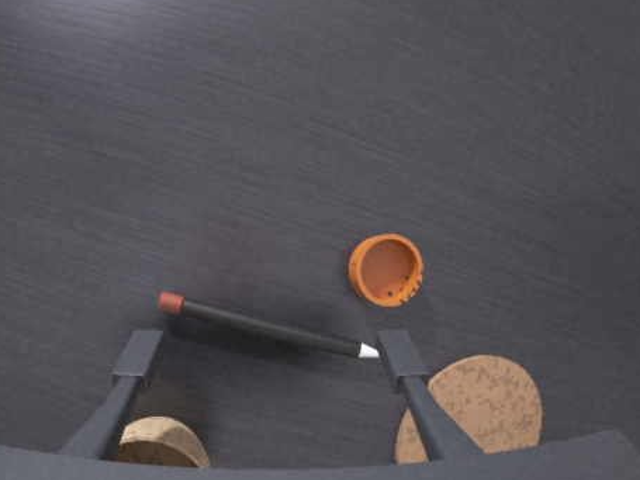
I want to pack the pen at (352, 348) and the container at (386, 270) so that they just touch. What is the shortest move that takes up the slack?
Approx. 1.8 cm.

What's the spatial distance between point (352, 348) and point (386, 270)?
Approx. 3.7 cm.

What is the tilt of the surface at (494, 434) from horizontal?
Approx. 0°.

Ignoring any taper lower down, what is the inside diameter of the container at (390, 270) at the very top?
Approx. 2.7 cm.

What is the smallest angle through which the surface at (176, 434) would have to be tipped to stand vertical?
Approx. 5°.

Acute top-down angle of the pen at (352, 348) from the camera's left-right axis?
Approx. 15°.

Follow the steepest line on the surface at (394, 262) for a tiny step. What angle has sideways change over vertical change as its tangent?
Approx. 90°.

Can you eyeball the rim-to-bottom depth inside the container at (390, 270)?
Approx. 1.0 cm.

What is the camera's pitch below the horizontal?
Approx. 77°.

